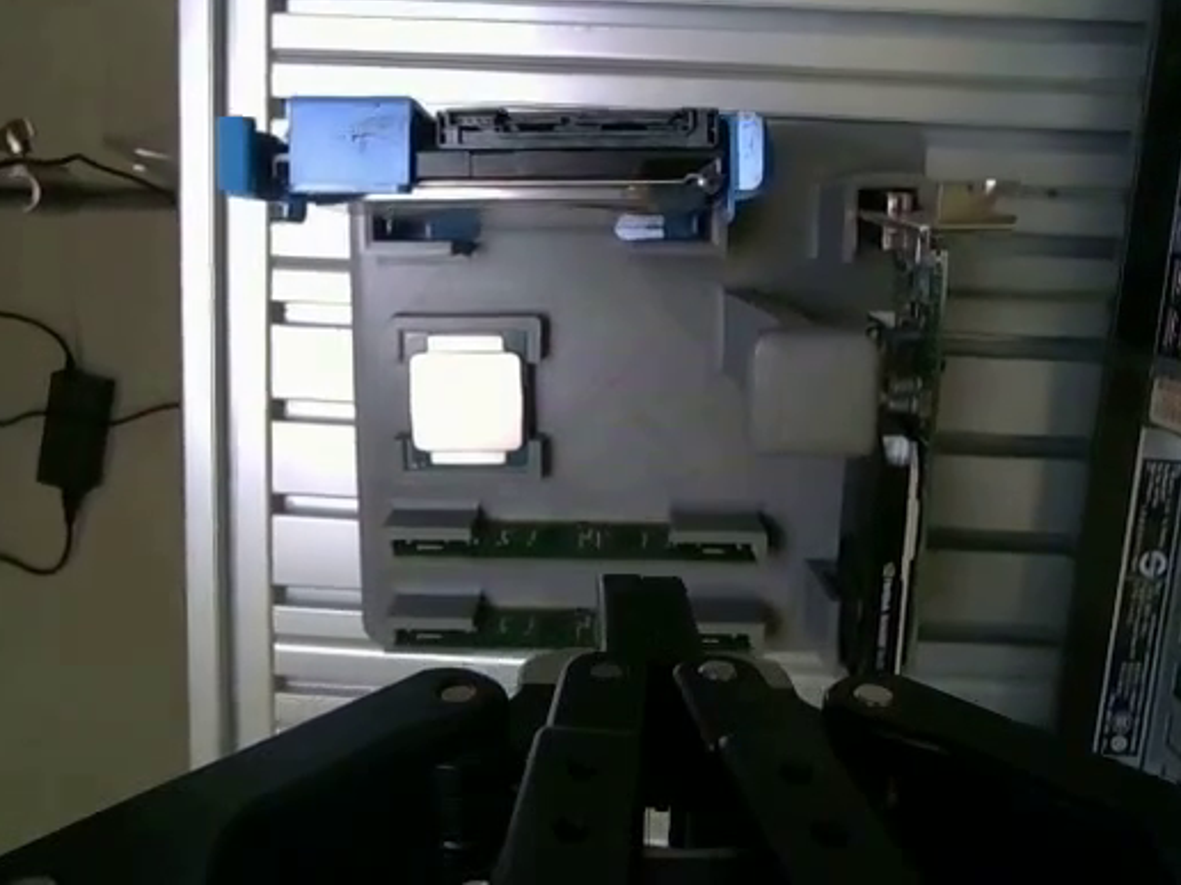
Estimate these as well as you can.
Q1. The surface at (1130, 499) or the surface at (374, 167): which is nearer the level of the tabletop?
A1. the surface at (1130, 499)

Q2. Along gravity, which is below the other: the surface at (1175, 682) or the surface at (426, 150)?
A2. the surface at (1175, 682)

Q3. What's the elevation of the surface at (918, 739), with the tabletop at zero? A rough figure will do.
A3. 0.26 m

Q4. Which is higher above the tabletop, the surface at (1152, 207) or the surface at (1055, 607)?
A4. the surface at (1152, 207)

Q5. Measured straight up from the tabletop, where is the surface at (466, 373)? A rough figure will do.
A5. 0.02 m

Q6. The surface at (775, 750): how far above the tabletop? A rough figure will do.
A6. 0.27 m

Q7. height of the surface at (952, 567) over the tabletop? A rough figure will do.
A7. 0.00 m

